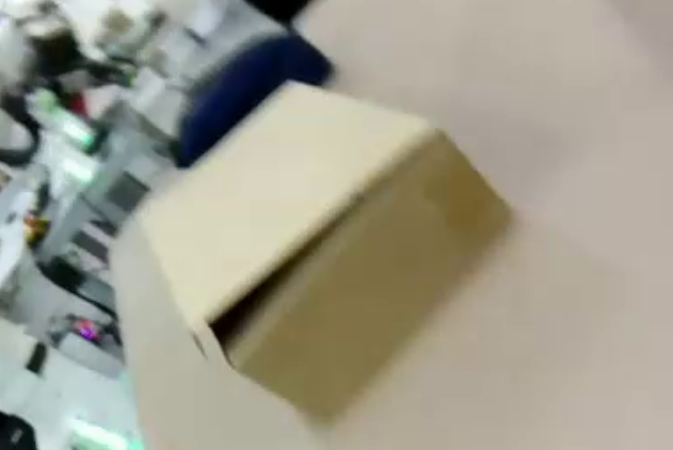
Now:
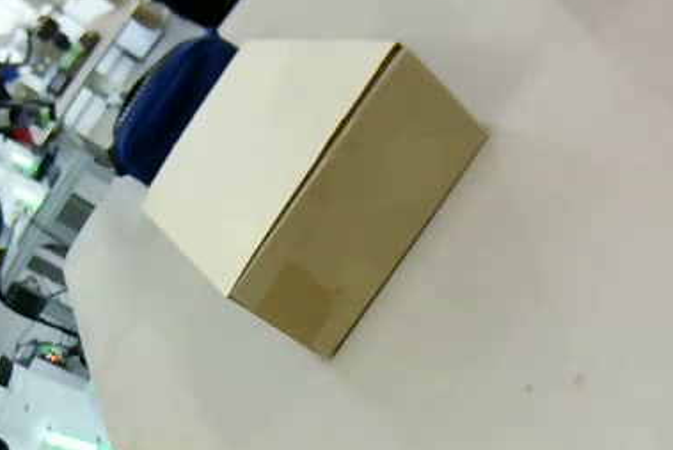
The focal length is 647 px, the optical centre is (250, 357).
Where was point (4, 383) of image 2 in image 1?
[36, 370]
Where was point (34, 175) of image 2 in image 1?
[87, 149]
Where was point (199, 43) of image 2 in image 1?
[269, 39]
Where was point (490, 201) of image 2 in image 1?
[580, 254]
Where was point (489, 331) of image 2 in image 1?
[567, 400]
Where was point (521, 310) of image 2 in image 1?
[604, 381]
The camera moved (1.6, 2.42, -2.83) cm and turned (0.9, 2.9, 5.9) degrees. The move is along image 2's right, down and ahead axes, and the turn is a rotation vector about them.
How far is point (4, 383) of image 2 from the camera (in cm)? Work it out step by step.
In image 1: (36, 370)
Lens distortion: too large to triangulate
Depth by eye ≈ 85.8 cm
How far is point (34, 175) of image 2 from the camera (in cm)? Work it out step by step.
In image 1: (87, 149)
Lens distortion: too large to triangulate
Depth by eye ≈ 236.5 cm
